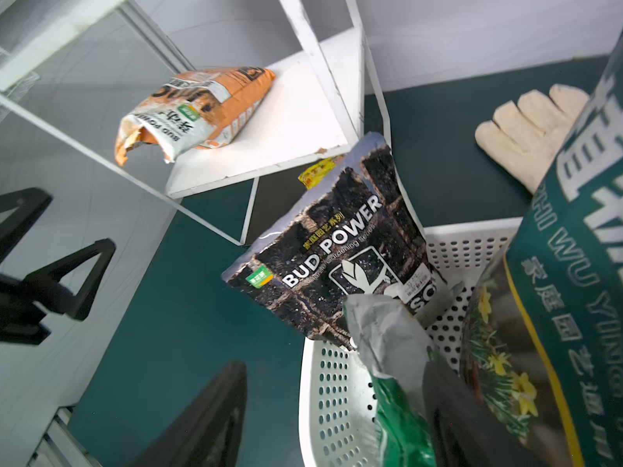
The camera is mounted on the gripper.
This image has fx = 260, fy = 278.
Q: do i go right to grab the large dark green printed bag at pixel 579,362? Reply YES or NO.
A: YES
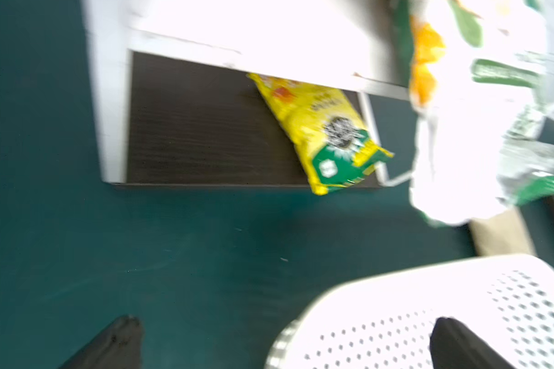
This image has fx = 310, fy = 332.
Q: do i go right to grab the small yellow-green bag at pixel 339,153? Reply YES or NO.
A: YES
